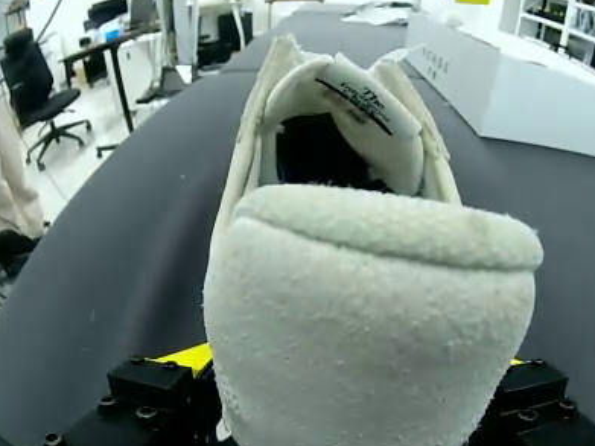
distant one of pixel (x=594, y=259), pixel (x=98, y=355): Pixel (x=594, y=259)
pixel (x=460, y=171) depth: 0.250m
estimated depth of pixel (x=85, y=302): 0.161m
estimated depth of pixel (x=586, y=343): 0.118m
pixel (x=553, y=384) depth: 0.058m
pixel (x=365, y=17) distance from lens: 1.106m
